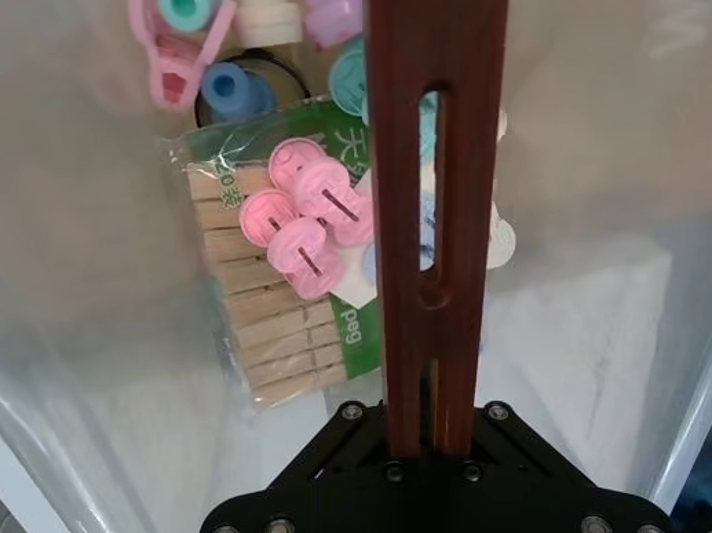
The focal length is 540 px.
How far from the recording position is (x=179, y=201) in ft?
1.102

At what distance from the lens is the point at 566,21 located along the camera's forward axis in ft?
1.081

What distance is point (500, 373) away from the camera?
1.345 ft

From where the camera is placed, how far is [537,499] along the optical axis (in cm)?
11.2

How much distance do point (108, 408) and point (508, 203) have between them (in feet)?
1.039

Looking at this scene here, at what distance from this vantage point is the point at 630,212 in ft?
1.347

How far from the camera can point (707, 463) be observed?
1531 mm

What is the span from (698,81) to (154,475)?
0.479 meters

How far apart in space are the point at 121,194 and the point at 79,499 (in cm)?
23.3

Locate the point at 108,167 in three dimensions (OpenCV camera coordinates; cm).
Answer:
(-14.3, -5.7, 32.1)

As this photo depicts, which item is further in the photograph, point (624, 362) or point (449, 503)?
point (624, 362)

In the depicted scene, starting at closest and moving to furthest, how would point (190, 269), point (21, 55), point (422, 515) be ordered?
1. point (422, 515)
2. point (21, 55)
3. point (190, 269)

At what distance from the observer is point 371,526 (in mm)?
108

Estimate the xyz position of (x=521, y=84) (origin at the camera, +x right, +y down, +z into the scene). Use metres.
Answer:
(0.106, -0.116, 0.345)

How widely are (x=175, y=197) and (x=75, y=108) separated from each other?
2.74 inches

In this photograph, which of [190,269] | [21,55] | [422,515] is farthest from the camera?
[190,269]

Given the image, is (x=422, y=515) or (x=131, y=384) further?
(x=131, y=384)

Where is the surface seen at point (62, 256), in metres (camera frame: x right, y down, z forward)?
(-0.182, -0.006, 0.343)

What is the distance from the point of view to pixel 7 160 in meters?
0.309

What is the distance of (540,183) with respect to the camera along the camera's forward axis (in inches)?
15.07

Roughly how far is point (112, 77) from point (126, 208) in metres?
0.076

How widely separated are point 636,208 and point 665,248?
42 mm

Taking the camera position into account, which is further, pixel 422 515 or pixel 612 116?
pixel 612 116
